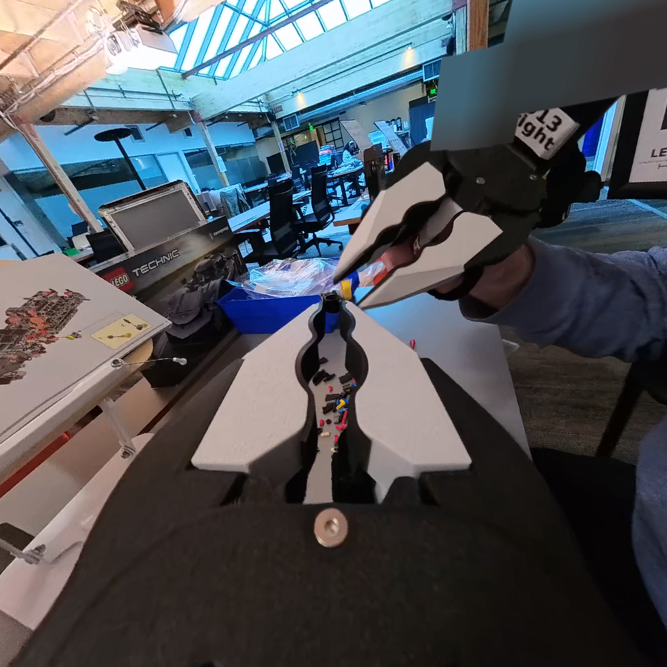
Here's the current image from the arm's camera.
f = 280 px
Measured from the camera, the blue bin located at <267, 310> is 0.63 metres away.
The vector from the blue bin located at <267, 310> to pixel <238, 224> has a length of 2.55 metres.
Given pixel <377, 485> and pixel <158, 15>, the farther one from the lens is pixel <158, 15>.
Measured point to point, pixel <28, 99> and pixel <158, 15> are 2.71 metres apart.
